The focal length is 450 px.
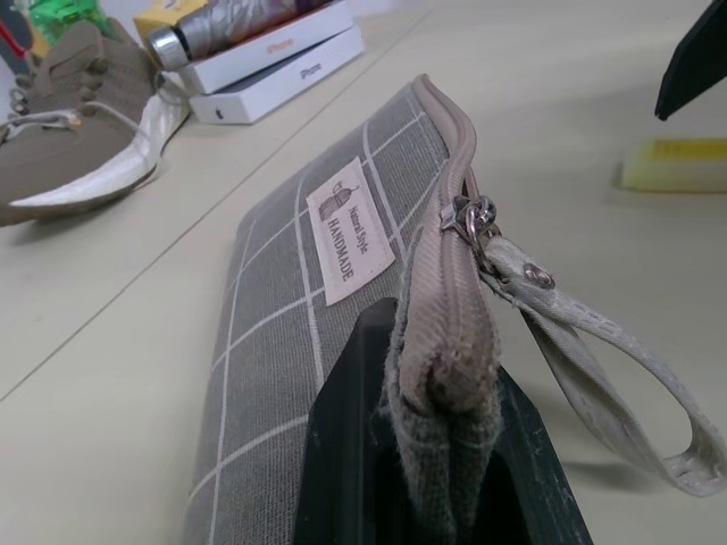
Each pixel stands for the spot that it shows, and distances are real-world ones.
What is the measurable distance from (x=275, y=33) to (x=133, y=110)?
6.10 inches

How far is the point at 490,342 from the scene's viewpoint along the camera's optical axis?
61 millimetres

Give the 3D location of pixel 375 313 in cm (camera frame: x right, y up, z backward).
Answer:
(0.2, -0.7, -7.4)

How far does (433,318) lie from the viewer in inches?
2.50

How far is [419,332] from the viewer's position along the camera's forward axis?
63 millimetres

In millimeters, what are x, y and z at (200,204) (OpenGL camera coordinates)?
(-109, 47, -304)

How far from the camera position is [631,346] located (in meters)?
0.091

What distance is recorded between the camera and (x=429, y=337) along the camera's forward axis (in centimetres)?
6.2

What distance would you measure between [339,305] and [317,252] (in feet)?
0.100

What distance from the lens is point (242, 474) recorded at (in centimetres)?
10.9

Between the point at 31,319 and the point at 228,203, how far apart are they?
13.0 cm

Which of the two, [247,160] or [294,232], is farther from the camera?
[247,160]

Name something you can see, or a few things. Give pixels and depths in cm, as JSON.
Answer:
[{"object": "grid pouch", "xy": [299, 340], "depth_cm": 12.5}, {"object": "white label", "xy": [349, 229], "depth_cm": 14.1}]

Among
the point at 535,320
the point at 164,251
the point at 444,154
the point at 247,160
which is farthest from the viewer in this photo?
the point at 247,160

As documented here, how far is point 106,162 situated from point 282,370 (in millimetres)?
297

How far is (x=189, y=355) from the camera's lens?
0.598 feet

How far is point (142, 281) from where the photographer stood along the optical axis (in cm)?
24.8

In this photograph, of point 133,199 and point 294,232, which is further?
point 133,199
